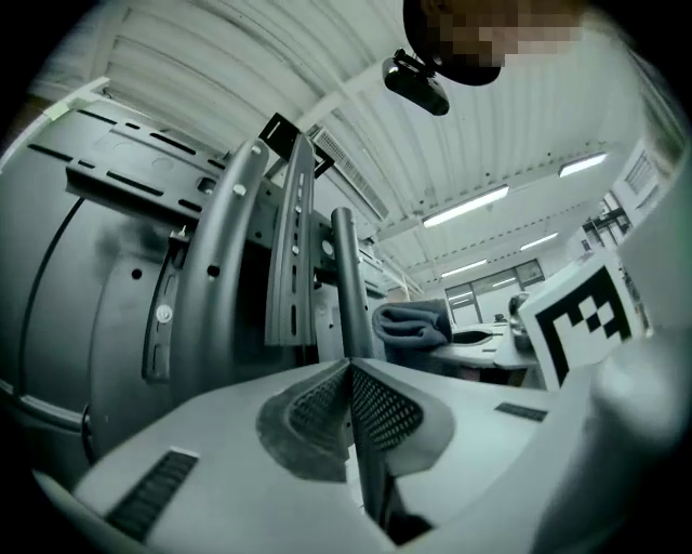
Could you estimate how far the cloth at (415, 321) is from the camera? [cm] About 13.7 cm.
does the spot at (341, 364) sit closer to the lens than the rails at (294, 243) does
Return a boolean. True
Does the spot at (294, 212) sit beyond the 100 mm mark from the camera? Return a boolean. True
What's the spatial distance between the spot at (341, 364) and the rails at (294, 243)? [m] Around 0.199 m, point to point.
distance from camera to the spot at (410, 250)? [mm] Depth: 3187 mm.
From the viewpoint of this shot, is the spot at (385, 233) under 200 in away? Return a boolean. True
